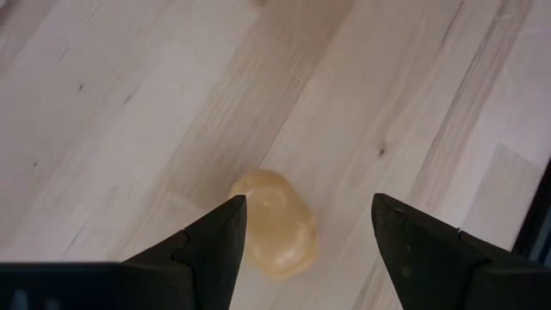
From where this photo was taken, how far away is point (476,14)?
20.0 cm, roughly.
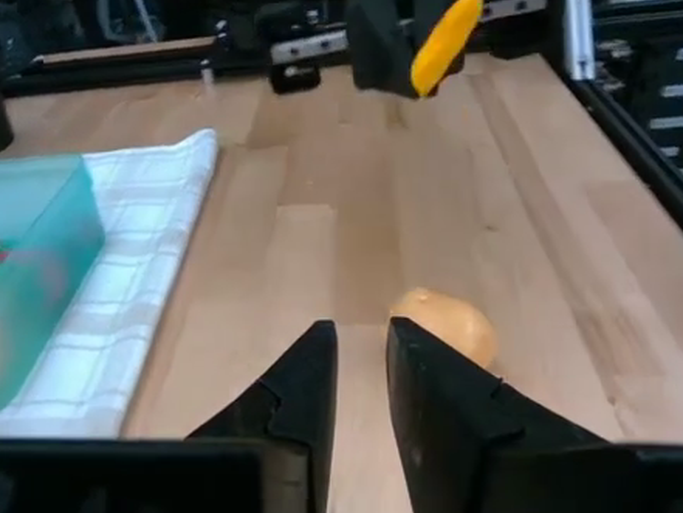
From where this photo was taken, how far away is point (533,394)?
26.0 cm, roughly.
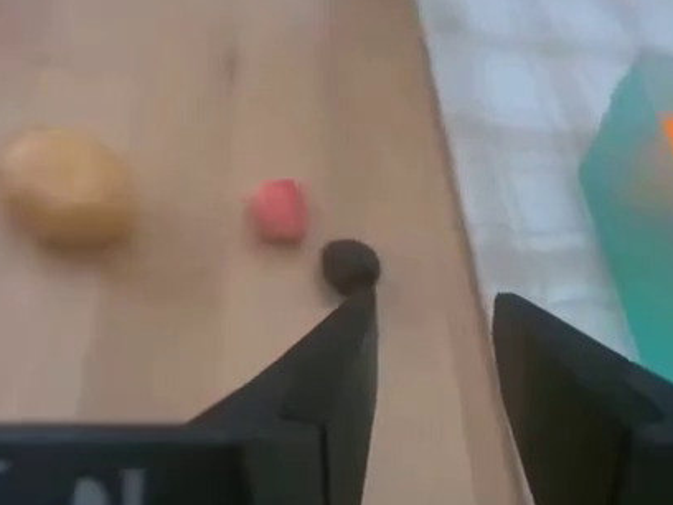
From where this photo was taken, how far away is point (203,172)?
26.1 cm, roughly.
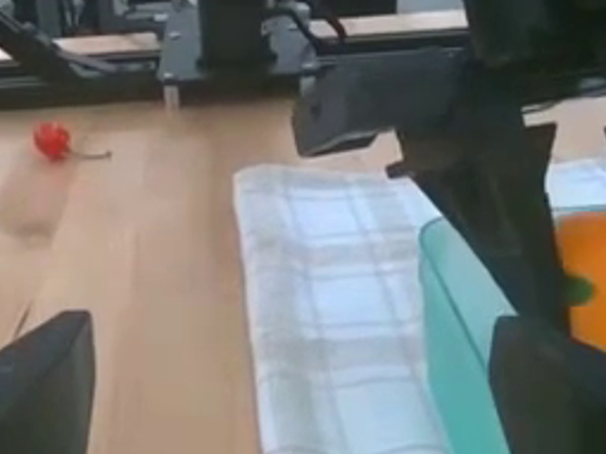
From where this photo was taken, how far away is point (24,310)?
37.3 cm, roughly.
